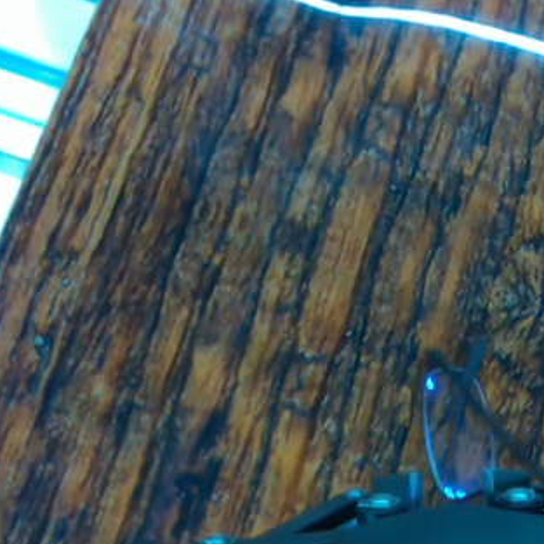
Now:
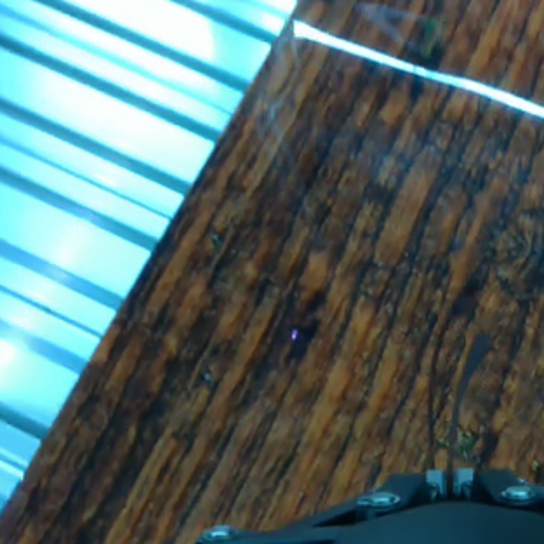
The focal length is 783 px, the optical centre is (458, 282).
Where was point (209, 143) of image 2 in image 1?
[13, 181]
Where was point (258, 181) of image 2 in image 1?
[96, 238]
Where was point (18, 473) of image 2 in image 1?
out of view
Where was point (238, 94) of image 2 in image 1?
[52, 93]
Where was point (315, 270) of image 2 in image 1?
[205, 377]
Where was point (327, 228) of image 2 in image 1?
[218, 304]
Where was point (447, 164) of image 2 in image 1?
[398, 176]
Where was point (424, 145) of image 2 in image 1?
[360, 147]
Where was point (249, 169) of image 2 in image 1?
[80, 218]
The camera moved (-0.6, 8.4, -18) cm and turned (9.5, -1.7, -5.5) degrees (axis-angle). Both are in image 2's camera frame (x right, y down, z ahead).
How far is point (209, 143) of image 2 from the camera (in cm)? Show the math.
Same point in image 1: (13, 181)
Lens distortion: small
With the camera's turn undone = (13, 181) rotated by (-9.5, 1.7, 5.5) degrees = (53, 272)
Parallax in x = 53 - 209 = -156 px
Pixels from centre = 53 - 458 = -405 px
Depth = (focal length × move right - pixels from centre × move ahead) / parallax = (783 × (-0.6) - (-405) × (-18)) / (-156) = (-469.8 - 7290) / (-156) = -7759.8 / (-156) = 49.7 cm
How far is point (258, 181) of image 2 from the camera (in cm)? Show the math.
Same point in image 1: (96, 238)
Lens distortion: small
With the camera's turn undone = (96, 238) rotated by (-9.5, 1.7, 5.5) degrees = (123, 335)
Parallax in y = 335 - 181 = 154 px
Pixels from centre = 335 - 282 = 53 px
Depth = (focal length × move down - pixels from centre × move ahead) / parallax = (783 × 8.4 - 53 × (-18)) / 154 = (6577.2 - (-954)) / 154 = 7531.2 / 154 = 48.9 cm
